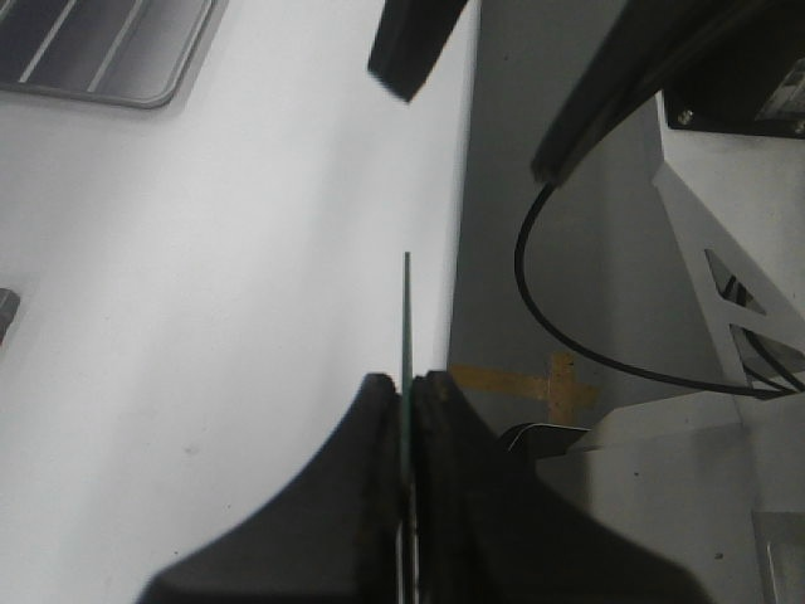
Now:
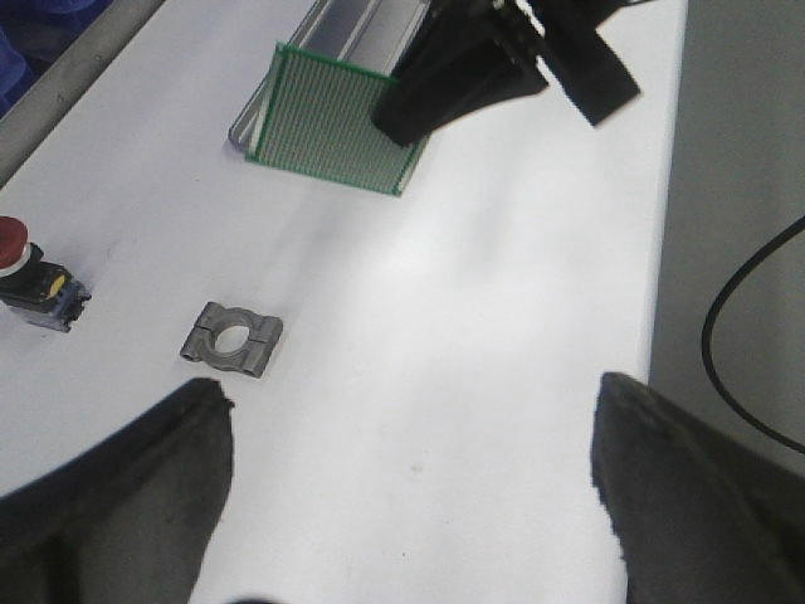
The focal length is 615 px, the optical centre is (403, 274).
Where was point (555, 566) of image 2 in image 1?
hidden
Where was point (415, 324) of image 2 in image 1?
[190, 280]
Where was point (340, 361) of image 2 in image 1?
[95, 334]
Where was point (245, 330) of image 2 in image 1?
out of view
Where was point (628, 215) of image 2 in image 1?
[428, 140]
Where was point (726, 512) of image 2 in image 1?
on the gripper
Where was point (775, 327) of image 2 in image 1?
[605, 248]
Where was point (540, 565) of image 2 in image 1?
hidden
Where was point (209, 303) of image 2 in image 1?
out of view
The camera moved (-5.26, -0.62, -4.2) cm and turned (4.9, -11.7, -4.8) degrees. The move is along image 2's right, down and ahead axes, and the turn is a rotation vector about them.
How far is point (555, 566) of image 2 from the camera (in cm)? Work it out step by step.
Match in image 1: hidden, so can't triangulate
Depth by eye ≈ 30.1 cm
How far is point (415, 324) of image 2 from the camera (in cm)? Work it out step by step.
Match in image 1: (190, 280)
Lens distortion: small
Corrected for the turn = (190, 280) rotated by (-4.9, 11.7, 4.8) degrees = (321, 319)
Disparity in x = 321 - 415 = -94 px
Pixels from centre = 321 - 403 = -82 px
Depth = (focal length * move right - pixels from centre * move ahead) / disparity = (615 * (-5.26) - (-82) * (-4.2)) / (-94) = (-3234.9 - 344.4) / (-94) = -3579.3 / (-94) = 38.1 cm
